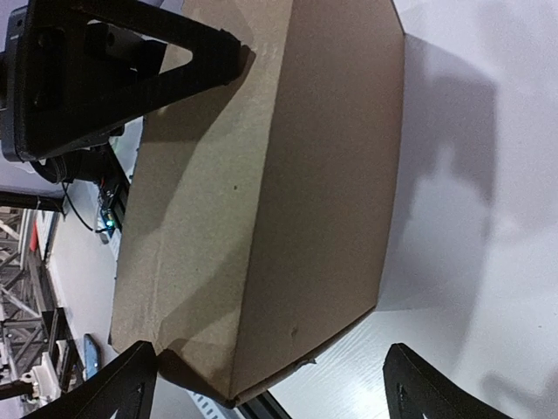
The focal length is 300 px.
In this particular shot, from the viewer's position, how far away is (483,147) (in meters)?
0.19

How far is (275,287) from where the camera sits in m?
0.10

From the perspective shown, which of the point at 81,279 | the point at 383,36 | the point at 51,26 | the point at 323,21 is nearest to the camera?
the point at 51,26

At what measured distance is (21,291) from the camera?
8.608ft

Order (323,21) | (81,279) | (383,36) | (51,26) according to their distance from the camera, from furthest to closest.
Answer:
(81,279) → (383,36) → (323,21) → (51,26)

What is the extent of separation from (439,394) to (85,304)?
0.72m

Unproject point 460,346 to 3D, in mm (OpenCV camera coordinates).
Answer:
(151, 109, 188)

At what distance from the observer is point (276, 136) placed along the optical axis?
0.09 m

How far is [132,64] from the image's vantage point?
0.483 feet

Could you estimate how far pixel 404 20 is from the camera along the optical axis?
0.23m

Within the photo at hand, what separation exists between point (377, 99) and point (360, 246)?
9.1 cm

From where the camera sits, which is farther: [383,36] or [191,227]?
[383,36]

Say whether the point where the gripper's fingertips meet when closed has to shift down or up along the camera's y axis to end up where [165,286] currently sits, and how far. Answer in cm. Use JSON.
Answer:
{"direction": "up", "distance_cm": 2.5}

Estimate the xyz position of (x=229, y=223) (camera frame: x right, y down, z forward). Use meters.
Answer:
(-0.012, 0.004, 0.088)

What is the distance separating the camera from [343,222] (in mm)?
140

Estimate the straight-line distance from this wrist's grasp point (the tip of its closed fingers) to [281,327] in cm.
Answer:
1.3

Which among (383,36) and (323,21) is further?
(383,36)

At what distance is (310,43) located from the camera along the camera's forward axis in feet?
0.32

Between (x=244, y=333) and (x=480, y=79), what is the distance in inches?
10.10

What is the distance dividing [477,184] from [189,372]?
0.748 ft

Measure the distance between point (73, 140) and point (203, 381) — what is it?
9.0 centimetres

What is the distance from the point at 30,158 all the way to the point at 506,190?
28.1cm

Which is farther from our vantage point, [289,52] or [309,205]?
[309,205]

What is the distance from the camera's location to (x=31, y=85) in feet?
0.23

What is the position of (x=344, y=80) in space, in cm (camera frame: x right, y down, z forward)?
(3.4, -5.9, 12.6)

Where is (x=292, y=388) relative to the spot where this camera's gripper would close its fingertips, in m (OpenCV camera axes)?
(0.021, 0.129, 0.173)

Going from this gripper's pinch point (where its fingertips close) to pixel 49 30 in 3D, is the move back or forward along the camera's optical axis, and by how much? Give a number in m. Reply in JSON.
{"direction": "back", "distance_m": 0.026}
